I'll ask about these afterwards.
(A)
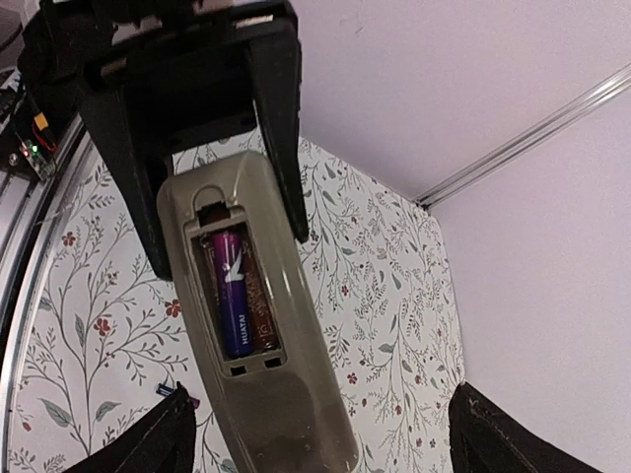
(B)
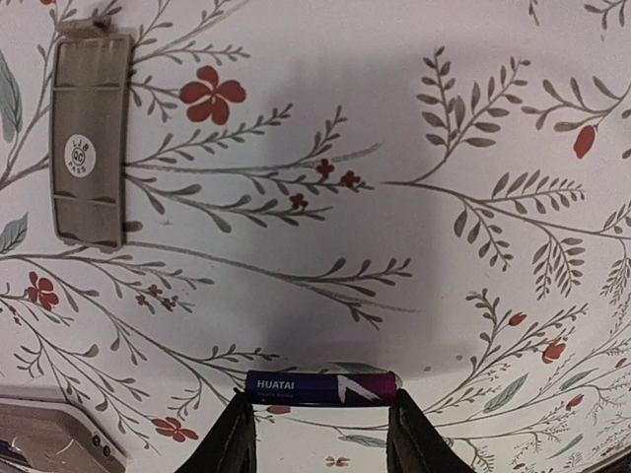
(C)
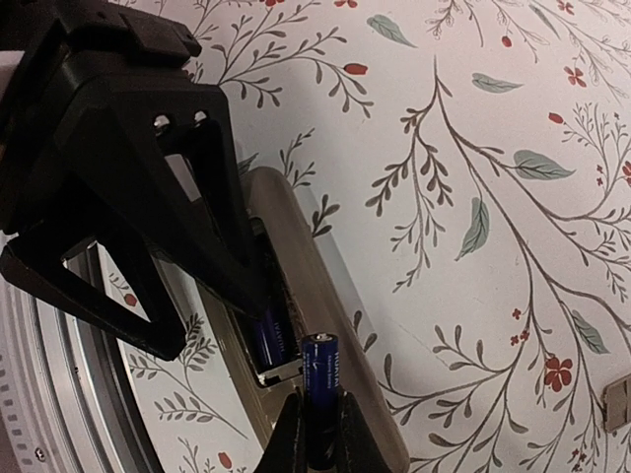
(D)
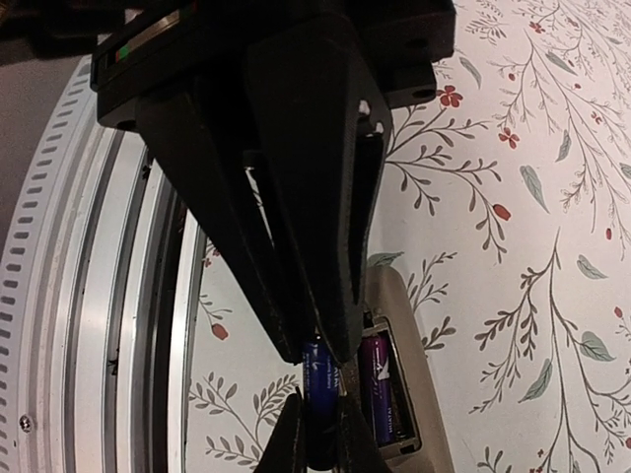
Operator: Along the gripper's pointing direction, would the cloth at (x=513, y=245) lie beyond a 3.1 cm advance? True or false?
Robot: true
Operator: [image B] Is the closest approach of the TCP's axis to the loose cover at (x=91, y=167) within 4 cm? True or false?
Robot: false
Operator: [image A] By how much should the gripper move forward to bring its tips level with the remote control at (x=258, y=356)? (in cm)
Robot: about 2 cm
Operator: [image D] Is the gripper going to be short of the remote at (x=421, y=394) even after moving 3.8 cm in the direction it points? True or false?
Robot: false
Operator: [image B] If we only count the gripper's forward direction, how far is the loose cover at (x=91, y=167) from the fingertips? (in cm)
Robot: about 1 cm
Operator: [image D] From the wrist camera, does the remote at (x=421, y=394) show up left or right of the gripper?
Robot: right
